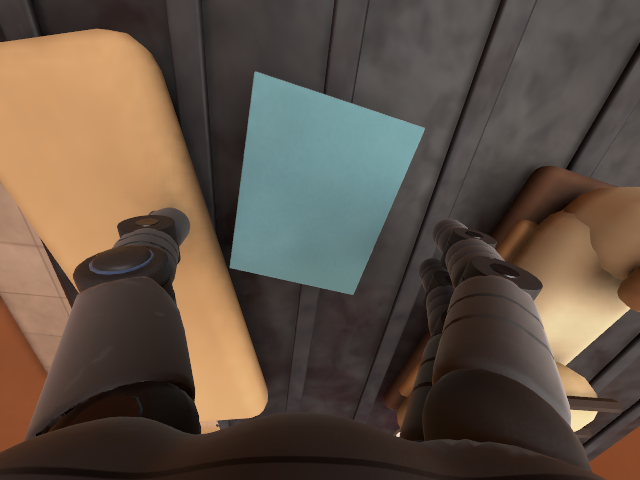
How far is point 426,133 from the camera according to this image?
17.7 centimetres

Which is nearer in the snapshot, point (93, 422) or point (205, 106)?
point (93, 422)

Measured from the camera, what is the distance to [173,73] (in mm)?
155

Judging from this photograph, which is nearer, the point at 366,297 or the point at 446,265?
the point at 446,265

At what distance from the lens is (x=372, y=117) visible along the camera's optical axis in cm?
14.1

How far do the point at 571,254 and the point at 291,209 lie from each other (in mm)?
200

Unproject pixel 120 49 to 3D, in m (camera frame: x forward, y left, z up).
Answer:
(0.126, 0.111, 0.106)

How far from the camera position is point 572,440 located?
0.118ft

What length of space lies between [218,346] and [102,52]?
0.23 meters

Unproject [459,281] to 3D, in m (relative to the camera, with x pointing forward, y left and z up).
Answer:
(0.097, -0.060, -0.018)

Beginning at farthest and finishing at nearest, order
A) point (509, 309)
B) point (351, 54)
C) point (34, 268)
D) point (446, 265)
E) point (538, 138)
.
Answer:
1. point (34, 268)
2. point (538, 138)
3. point (351, 54)
4. point (446, 265)
5. point (509, 309)

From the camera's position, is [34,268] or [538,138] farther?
[34,268]

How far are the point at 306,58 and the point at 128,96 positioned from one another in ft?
0.37

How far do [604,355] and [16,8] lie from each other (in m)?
0.65

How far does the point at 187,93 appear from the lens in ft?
0.52

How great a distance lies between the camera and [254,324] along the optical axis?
26.3 cm

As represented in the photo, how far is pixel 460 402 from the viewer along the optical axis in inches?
1.64

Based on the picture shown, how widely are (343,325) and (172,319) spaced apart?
223 millimetres

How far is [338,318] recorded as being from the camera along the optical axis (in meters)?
0.26

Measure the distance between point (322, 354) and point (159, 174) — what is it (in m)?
0.26

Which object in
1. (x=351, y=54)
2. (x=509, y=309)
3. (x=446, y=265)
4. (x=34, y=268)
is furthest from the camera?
(x=34, y=268)

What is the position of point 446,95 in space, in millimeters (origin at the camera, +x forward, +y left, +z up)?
(166, -93, 107)

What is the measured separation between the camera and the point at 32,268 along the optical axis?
1100 millimetres
